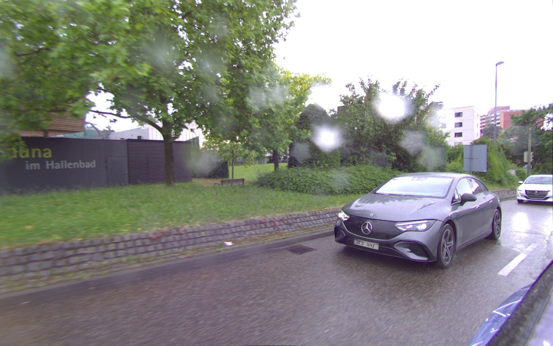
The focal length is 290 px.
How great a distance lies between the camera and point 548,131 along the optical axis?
3396cm

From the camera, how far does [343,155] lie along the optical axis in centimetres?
1367

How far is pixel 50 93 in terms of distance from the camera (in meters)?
6.51

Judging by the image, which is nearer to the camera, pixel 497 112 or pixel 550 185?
pixel 550 185

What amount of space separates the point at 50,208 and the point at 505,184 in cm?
2742

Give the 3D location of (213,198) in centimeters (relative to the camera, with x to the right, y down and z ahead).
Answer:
(-156, 73, 755)

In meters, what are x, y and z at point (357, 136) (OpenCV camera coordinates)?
(3.90, -1.47, 13.24)

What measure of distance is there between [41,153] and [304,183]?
625 inches

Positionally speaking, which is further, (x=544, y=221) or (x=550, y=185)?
(x=550, y=185)

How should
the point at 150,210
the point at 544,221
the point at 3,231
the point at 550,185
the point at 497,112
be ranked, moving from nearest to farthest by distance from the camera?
the point at 3,231, the point at 150,210, the point at 544,221, the point at 550,185, the point at 497,112

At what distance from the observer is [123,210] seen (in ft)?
18.1

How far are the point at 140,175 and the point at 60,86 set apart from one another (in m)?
15.9

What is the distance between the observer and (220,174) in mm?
27459

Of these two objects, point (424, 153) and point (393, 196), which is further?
point (424, 153)

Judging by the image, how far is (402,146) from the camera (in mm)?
13884

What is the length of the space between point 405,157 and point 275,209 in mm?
10316

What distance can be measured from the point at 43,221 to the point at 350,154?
11.8 meters

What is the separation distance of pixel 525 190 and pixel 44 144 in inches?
1032

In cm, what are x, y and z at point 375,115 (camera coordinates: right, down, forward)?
(514, -259, 1426)

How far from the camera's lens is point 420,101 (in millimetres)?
13587

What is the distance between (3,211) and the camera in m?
5.08

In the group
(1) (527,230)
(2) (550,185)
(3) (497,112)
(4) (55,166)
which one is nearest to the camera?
(1) (527,230)

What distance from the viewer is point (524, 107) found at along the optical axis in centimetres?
3665
